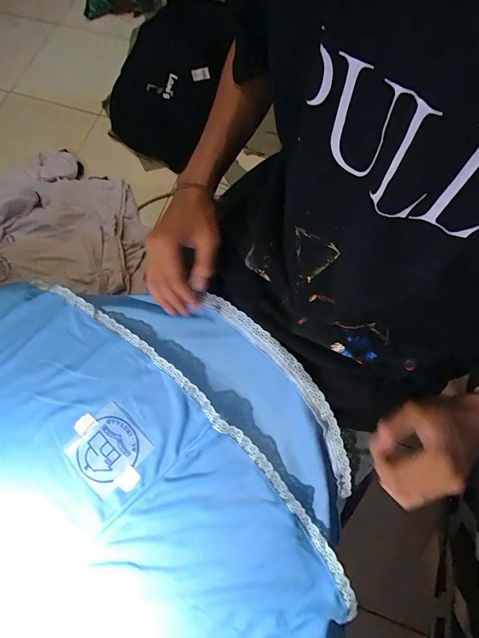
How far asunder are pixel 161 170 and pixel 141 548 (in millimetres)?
1166

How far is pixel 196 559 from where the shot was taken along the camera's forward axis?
361 millimetres

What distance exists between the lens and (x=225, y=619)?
0.346m

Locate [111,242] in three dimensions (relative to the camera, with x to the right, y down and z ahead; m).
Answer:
(-0.411, -0.244, 1.055)

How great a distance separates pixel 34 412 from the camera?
412mm

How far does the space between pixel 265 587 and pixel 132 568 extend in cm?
14.6

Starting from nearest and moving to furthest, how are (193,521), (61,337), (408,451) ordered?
(408,451) → (193,521) → (61,337)

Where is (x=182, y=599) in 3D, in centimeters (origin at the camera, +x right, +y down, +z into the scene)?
(-6.1, 29.9, 35.1)

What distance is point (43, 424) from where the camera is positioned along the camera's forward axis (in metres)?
0.409

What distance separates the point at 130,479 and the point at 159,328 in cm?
18.7

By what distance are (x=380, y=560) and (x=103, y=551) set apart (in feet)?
2.787

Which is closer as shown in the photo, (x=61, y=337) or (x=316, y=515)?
(x=316, y=515)

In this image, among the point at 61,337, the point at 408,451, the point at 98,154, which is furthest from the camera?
the point at 98,154

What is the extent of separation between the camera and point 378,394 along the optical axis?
0.376 meters

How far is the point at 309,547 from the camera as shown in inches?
14.36

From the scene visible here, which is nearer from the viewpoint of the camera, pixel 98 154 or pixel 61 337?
pixel 61 337

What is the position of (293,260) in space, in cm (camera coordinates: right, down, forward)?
(5.4, -5.9, 33.1)

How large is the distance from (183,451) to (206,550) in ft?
0.351

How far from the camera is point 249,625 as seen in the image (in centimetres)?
34.4

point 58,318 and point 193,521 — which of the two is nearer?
point 193,521

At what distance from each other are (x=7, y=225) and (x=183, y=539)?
1124 millimetres

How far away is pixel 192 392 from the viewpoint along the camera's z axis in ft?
1.333

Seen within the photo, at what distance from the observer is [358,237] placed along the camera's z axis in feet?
0.925
